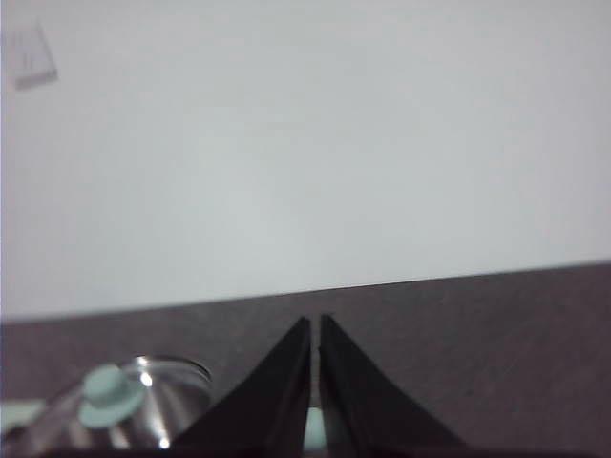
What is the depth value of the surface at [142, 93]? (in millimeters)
743 mm.
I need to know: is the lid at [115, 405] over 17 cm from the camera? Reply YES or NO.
YES.
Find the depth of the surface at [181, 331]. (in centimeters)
75.9 cm.
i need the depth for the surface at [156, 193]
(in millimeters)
802 mm.
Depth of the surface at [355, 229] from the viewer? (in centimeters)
77.3 cm.
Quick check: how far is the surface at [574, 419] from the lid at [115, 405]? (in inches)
17.3 in.
